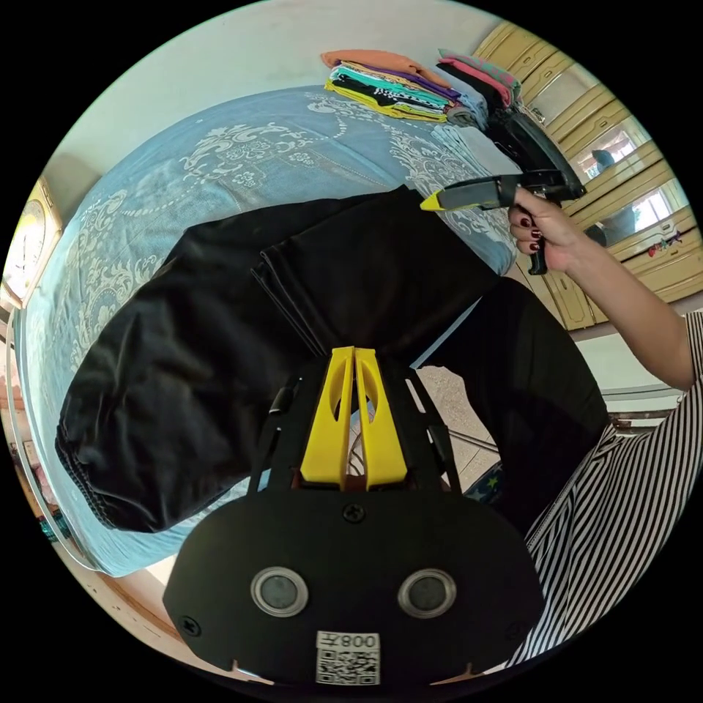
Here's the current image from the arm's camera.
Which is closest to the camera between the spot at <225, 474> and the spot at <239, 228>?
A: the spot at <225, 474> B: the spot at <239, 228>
A
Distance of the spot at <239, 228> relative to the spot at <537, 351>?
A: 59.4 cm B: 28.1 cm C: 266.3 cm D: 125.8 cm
A
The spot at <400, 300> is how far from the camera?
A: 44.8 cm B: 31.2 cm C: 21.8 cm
B
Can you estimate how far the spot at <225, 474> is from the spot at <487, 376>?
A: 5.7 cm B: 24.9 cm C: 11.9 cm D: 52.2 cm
D
